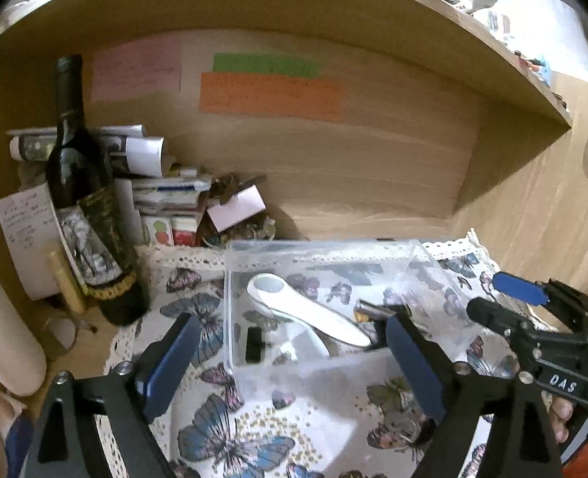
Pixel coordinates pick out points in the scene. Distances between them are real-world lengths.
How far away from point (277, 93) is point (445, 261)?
0.418 meters

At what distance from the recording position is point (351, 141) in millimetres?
381

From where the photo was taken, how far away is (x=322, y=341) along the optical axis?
260mm

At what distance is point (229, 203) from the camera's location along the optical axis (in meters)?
0.321

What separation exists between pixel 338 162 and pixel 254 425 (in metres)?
0.380

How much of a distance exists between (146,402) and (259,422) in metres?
0.163

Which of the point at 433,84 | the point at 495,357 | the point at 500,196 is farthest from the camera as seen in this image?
the point at 500,196

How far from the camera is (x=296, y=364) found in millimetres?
162

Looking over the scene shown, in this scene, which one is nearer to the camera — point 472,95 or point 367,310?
point 367,310

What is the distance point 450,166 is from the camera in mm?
436

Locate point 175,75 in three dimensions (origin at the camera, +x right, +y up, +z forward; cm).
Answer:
(-16.4, 22.9, 27.0)

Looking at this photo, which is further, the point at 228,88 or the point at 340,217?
the point at 340,217

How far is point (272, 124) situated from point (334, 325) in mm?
285

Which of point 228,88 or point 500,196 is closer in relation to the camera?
point 228,88

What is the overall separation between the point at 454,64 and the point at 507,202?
279mm

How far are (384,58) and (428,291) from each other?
35.6 cm

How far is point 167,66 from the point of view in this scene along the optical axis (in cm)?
25.9

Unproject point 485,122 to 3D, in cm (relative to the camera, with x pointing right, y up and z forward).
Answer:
(39.5, 24.4, 36.8)

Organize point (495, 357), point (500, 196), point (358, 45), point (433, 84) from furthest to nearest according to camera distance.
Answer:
point (500, 196), point (433, 84), point (358, 45), point (495, 357)

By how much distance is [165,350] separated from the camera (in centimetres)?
7.8

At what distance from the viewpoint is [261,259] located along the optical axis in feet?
1.092

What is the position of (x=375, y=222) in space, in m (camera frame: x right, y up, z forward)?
(0.160, 0.032, 0.479)

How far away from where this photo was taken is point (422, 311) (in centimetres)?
31.3
